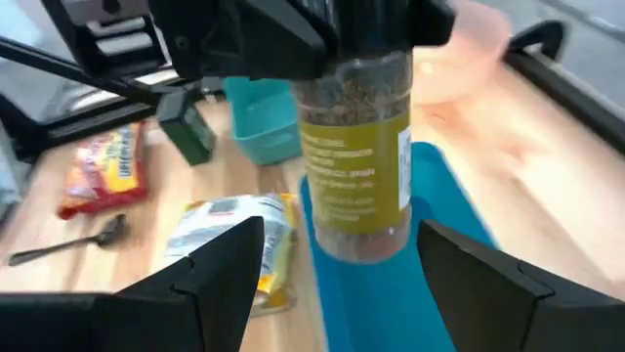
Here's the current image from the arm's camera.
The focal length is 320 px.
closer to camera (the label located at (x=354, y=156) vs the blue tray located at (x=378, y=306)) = label
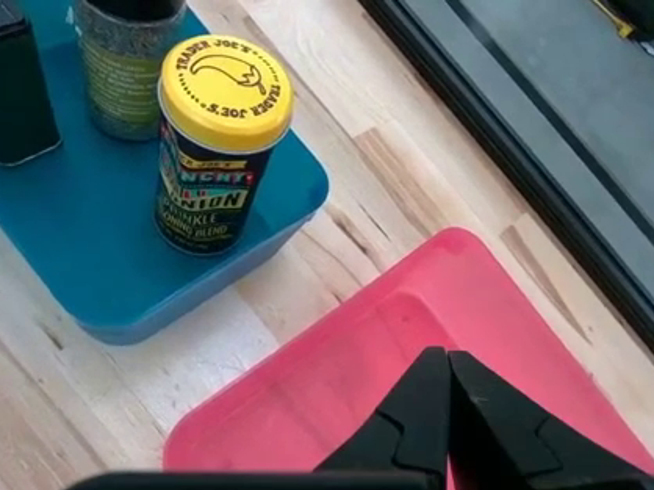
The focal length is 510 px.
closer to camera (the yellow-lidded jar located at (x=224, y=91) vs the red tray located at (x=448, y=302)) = yellow-lidded jar
